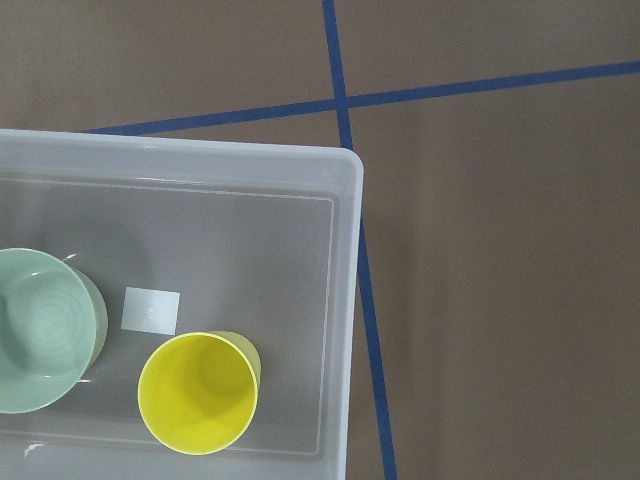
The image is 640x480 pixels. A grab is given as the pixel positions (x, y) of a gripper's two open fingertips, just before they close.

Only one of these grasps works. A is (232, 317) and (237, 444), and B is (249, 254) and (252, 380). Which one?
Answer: A

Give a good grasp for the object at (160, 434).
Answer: [[188, 326], [261, 411]]

